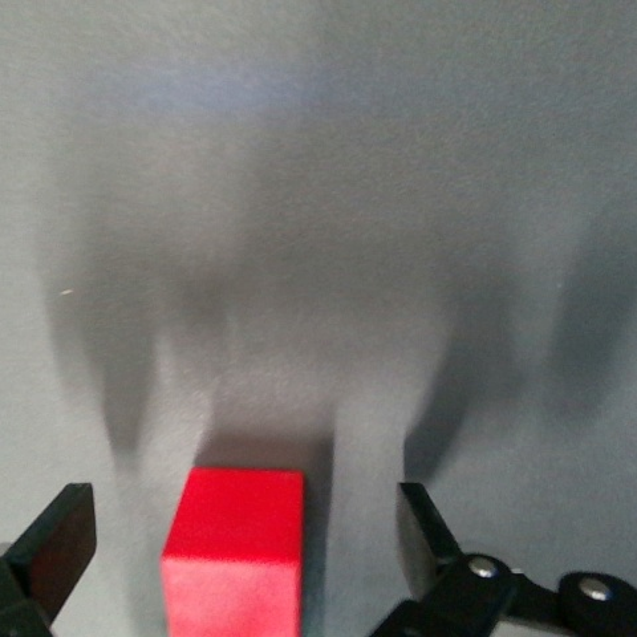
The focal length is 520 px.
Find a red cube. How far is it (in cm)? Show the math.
Location: (231, 556)
Opposite edges: (164, 551), (302, 554)
Apparent size = sqrt((302 - 164)^2 + (554 - 551)^2) = 138 px
Real size: about 3.3 cm
Distance = focal length * real size / apparent size = 520 * 3.3 / 138 = 12.4 cm
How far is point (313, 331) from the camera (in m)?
0.139
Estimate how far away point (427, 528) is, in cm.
12.1
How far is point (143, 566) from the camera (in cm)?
17.0
